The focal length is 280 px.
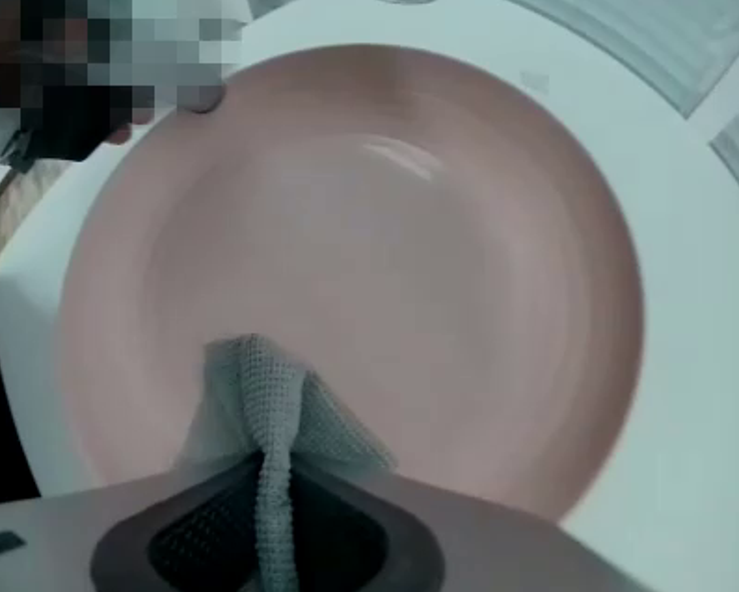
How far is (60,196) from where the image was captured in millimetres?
142

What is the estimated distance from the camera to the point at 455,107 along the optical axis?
0.438 feet

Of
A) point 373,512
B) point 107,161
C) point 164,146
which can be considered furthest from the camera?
point 107,161

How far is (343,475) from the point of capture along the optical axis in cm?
8.3

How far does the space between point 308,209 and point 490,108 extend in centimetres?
10.3

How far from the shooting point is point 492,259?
131 millimetres

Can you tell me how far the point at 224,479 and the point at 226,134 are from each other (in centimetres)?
16.8

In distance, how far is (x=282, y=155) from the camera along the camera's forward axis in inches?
5.61

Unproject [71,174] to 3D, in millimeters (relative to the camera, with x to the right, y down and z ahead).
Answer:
(-250, -117, 148)

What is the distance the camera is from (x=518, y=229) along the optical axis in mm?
129

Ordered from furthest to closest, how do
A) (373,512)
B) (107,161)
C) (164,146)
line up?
(107,161) > (164,146) > (373,512)

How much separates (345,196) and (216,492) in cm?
13.6

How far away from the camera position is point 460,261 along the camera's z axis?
133 mm

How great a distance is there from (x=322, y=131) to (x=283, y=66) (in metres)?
0.04

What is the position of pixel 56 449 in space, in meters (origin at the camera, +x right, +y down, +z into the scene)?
(-0.195, 0.103, 0.094)

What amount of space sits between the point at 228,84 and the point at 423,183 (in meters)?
0.12

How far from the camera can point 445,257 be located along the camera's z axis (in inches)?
5.25

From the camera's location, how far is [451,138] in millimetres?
138

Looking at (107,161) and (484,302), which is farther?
(107,161)

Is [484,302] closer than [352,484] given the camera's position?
No

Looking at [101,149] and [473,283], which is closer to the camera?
[473,283]

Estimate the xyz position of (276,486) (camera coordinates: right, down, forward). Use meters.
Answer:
(-0.029, 0.067, 0.082)

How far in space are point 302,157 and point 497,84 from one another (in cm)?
10.6
